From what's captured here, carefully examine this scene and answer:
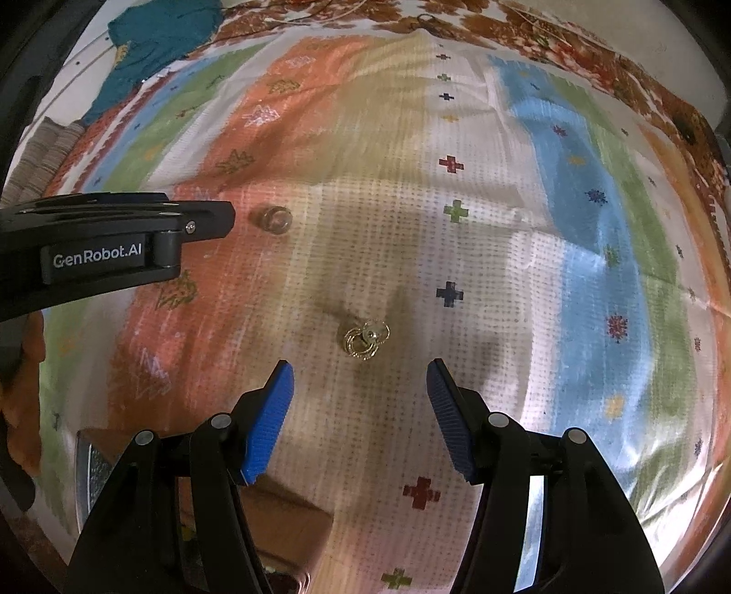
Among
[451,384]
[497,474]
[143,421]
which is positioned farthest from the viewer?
[143,421]

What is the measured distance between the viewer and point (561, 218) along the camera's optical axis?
173 millimetres

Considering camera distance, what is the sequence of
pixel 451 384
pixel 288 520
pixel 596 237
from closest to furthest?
pixel 451 384
pixel 288 520
pixel 596 237

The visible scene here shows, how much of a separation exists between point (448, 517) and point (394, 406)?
72 millimetres

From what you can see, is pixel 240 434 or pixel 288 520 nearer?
pixel 240 434

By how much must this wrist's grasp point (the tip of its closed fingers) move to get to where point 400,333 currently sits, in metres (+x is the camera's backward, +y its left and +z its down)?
(-0.027, -0.019, -0.017)

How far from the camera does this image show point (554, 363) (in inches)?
5.62

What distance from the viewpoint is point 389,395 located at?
0.145 metres

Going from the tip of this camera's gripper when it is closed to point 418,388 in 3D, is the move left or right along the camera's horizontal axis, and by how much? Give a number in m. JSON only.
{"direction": "right", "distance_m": 0.028}

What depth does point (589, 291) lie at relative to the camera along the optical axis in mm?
155

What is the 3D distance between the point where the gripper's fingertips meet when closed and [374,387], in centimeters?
2.2

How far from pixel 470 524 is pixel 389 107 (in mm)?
329

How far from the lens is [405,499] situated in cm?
12.1

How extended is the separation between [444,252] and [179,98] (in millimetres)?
451

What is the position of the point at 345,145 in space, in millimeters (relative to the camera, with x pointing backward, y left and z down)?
(-206, 16, -126)

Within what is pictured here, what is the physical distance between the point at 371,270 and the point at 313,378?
0.239 feet

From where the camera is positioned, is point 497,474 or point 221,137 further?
point 221,137

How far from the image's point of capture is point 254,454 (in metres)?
0.070

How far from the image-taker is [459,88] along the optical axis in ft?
0.787

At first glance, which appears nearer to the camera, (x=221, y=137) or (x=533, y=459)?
(x=533, y=459)

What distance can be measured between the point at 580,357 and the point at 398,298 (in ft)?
0.428

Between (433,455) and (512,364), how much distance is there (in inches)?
2.66

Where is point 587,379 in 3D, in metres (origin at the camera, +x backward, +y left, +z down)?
(-0.138, -0.148, 0.053)

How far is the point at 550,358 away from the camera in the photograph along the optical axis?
0.471ft

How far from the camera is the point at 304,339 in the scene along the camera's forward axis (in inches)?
6.29

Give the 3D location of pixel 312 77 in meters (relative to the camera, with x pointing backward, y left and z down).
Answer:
(-0.257, 0.063, -0.267)

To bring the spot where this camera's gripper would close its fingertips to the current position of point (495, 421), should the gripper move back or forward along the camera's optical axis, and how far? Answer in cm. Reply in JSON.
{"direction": "back", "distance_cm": 5.4}
